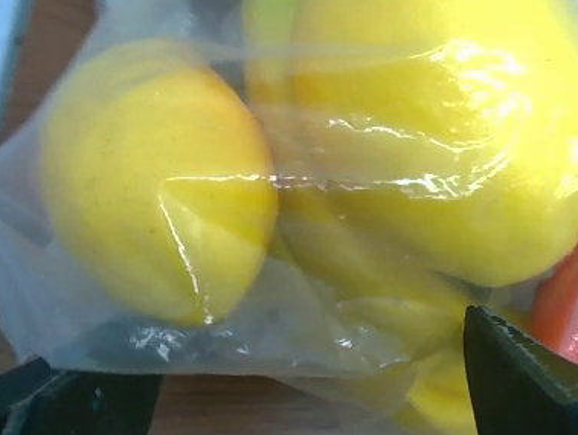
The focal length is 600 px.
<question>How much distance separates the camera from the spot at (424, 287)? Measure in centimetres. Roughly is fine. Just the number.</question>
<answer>12</answer>
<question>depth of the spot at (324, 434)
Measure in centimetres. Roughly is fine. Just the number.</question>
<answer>21</answer>
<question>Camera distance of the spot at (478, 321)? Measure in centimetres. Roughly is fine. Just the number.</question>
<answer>13</answer>
